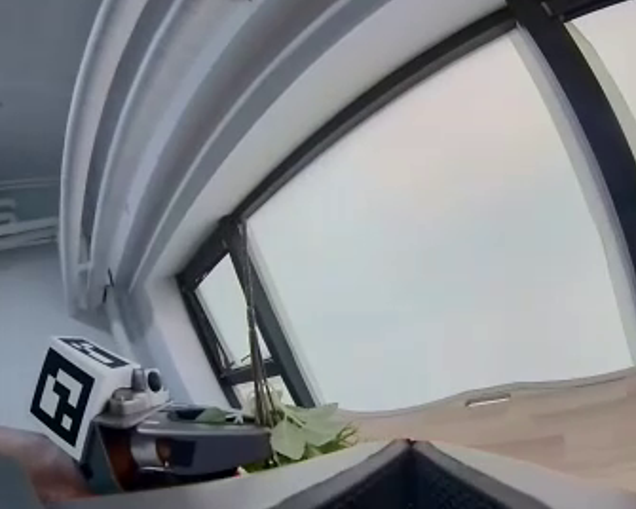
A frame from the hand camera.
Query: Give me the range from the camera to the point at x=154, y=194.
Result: roughly 5.5 ft
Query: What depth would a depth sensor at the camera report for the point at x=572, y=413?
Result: roughly 1.1 ft
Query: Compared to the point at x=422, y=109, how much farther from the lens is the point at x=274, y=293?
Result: roughly 2.4 ft
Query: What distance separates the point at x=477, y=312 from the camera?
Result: roughly 2.9 ft
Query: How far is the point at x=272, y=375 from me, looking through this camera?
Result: roughly 5.7 ft
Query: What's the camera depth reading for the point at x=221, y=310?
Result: roughly 7.1 ft
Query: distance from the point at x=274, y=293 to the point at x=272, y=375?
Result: roughly 1.7 ft
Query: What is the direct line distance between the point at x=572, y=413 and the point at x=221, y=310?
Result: roughly 7.2 ft
